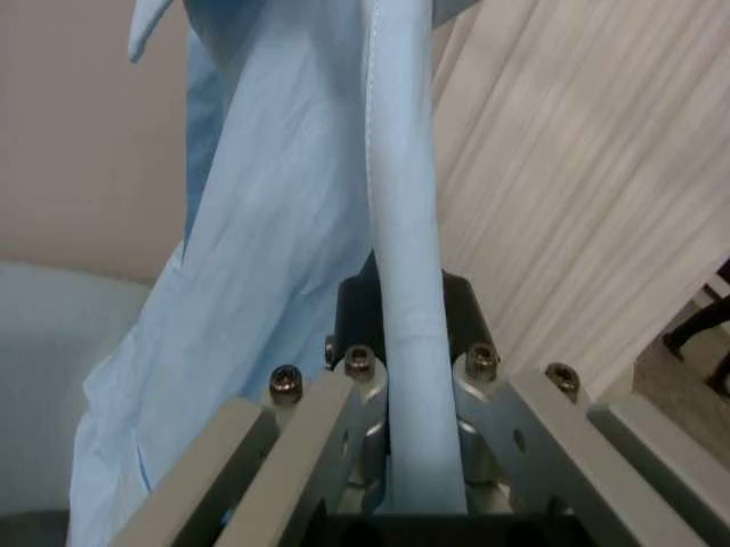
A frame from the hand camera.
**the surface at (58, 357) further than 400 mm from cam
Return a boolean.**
true

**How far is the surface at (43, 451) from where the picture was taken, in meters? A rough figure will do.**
0.63

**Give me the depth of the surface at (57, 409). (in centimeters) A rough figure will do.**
61

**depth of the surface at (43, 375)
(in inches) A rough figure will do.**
23

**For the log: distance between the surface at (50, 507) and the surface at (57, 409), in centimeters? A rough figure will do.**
19

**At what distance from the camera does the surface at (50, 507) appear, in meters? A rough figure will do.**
0.68

